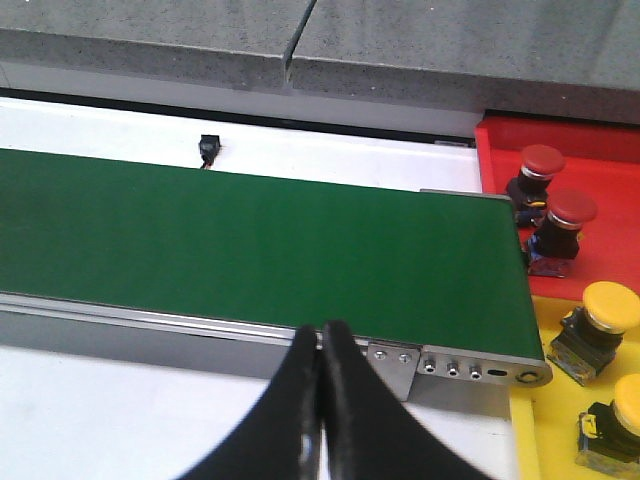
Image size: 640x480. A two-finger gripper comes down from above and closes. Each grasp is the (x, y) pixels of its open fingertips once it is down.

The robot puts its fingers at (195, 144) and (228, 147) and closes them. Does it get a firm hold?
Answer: Yes

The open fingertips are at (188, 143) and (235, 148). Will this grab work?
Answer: Yes

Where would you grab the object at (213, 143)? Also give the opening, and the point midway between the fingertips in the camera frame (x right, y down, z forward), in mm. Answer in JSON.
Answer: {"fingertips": [[191, 141], [227, 159]], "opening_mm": 56, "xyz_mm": [-122, -89, 557]}

